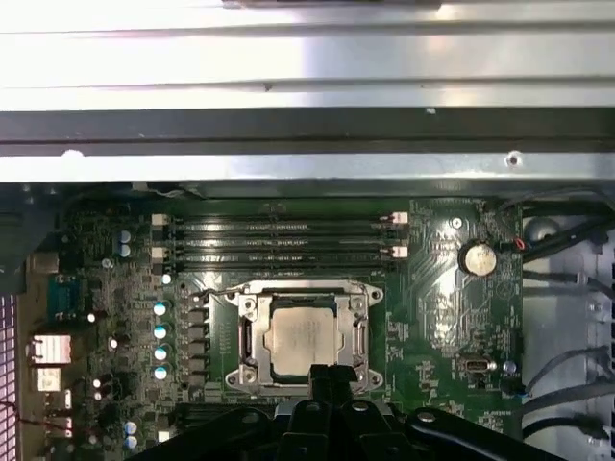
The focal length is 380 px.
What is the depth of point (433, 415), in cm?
10.9
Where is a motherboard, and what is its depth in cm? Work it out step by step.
Location: (193, 309)
Opposite edges: (34, 330), (521, 326)
Apparent span = sqrt((521 - 34)^2 + (330 - 326)^2) = 487 px
Physical span ≈ 31.1 cm
Depth = focal length * physical span / apparent span = 380 * 31.1 / 487 = 24.3 cm
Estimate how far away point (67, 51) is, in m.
0.275
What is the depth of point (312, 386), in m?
0.140
